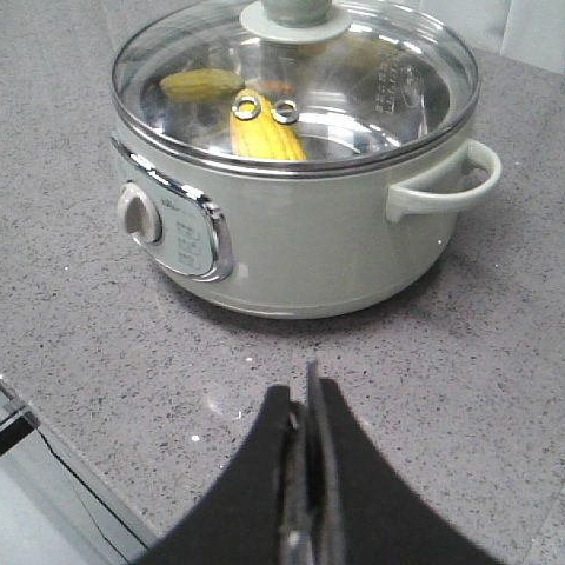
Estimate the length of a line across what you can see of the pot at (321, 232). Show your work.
True size ≈ 22.9 cm
Opposite edges: (115, 158), (498, 158)
Size in pixels = 498 − 115 = 383 px
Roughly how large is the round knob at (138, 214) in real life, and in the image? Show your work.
True size ≈ 3.7 cm
Opposite edges: (124, 186), (151, 241)
Size in pixels = √((151 − 124)² + (241 − 186)²) = 61 px
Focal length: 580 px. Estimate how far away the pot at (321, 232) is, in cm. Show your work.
Distance = focal length × true size ÷ size in pixels = 580 × 22.9 ÷ 383 = 34.7 cm
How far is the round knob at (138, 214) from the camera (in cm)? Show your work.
Distance = focal length × true size ÷ size in pixels = 580 × 3.7 ÷ 61 = 35.2 cm
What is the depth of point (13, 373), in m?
0.38
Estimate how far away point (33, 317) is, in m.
0.41
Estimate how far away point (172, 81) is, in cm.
40.7
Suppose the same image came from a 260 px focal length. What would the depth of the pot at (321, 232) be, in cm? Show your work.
Distance = focal length × true size ÷ size in pixels = 260 × 22.9 ÷ 383 = 15.5 cm
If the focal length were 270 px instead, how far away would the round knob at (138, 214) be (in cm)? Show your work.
Distance = focal length × true size ÷ size in pixels = 270 × 3.7 ÷ 61 = 16.4 cm
